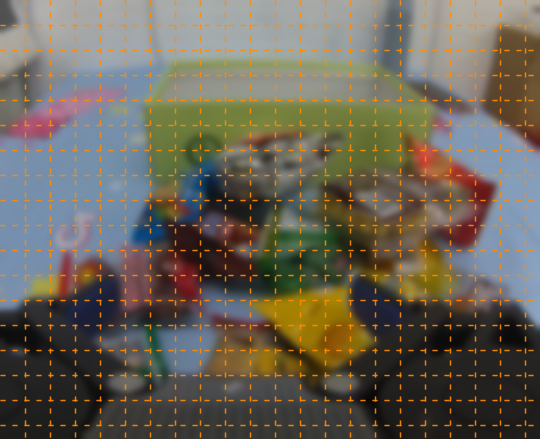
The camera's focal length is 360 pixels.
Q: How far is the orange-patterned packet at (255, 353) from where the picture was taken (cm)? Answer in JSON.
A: {"result_cm": 19.8}
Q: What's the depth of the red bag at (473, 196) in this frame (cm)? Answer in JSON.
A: {"result_cm": 25.4}
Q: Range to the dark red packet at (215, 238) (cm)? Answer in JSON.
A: {"result_cm": 23.8}
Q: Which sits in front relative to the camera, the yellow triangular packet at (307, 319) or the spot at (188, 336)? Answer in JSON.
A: {"result": "yellow triangular packet at (307, 319)"}
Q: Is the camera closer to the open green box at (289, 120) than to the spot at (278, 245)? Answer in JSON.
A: {"result": false}
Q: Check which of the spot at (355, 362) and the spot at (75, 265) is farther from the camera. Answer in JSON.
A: {"result": "spot at (75, 265)"}
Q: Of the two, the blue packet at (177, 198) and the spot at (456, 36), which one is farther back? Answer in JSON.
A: {"result": "spot at (456, 36)"}
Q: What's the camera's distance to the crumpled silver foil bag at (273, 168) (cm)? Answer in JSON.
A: {"result_cm": 24.9}
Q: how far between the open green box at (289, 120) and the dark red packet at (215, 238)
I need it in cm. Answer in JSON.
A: {"result_cm": 14.3}
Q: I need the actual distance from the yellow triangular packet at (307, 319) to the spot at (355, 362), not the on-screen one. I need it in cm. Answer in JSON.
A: {"result_cm": 10.7}
